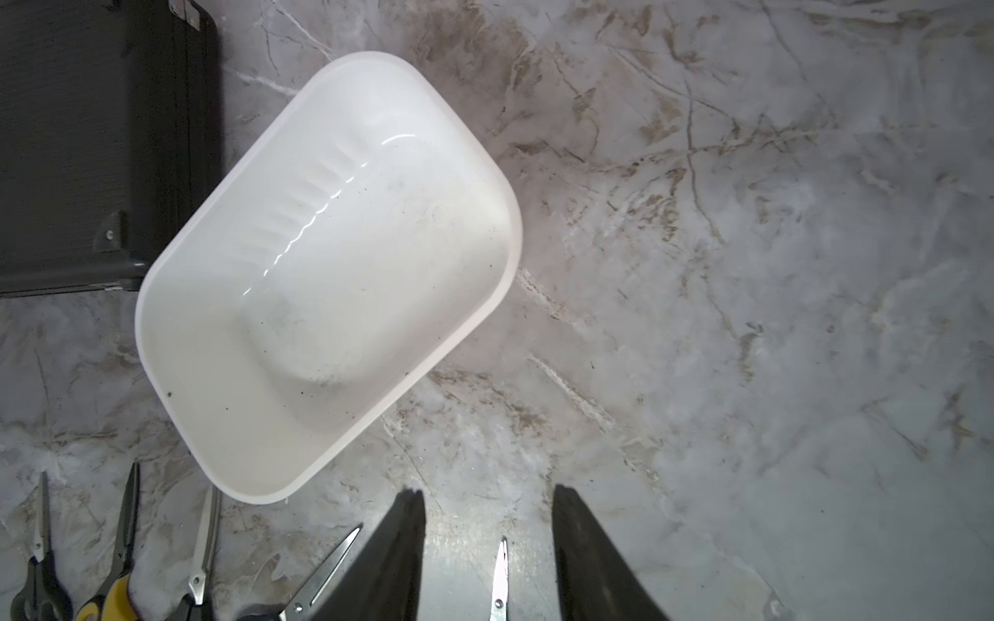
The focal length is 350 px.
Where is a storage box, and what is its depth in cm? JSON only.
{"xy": [333, 300], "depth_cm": 27.1}
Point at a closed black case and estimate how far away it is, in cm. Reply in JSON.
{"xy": [81, 133], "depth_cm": 24.3}
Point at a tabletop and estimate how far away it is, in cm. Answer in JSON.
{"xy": [753, 215], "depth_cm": 21.4}
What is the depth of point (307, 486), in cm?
27.7
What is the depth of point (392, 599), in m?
0.068
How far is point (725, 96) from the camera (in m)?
0.218
